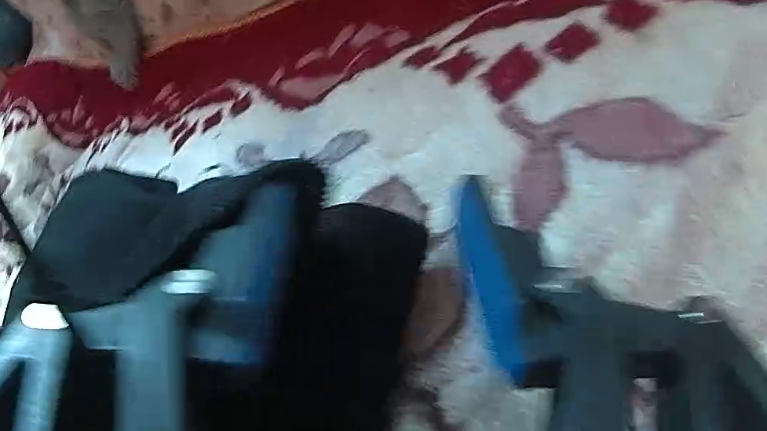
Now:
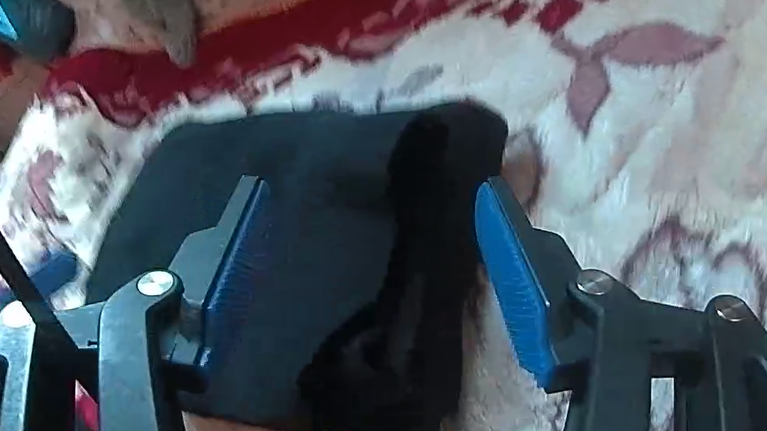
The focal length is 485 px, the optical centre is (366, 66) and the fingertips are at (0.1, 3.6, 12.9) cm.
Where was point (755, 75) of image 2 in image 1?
[756, 183]
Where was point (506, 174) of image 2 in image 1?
[427, 289]
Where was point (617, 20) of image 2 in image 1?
[584, 91]
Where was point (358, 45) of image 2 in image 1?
[289, 88]
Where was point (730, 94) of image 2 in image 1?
[722, 209]
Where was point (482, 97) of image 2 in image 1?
[412, 180]
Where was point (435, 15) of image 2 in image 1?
[372, 60]
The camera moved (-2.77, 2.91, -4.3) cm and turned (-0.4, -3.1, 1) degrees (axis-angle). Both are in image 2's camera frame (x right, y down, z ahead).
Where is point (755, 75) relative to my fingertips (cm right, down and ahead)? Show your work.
Same point in image 1: (756, 183)
Lens distortion: too large to triangulate
Depth by eye ≈ 14.3 cm
Right of the camera ≈ 15.1 cm
Down from the camera ≈ 0.4 cm
From the fingertips = (right, down, depth) - fingertips = (15.1, 0.4, 14.3) - (0.1, 3.6, 12.9) = (15.0, -3.2, 1.4) cm
If I closed now, would that point be between the fingertips? no
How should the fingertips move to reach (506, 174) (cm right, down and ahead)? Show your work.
Same point in image 1: (427, 289)
Lens distortion: too large to triangulate
Depth by eye ≈ 19.7 cm
Right of the camera ≈ 6.0 cm
Down from the camera ≈ 4.6 cm
From the fingertips = (right, down, depth) - fingertips = (6.0, 4.6, 19.7) - (0.1, 3.6, 12.9) = (5.9, 1.0, 6.8) cm
If I closed now, would that point be between the fingertips? no
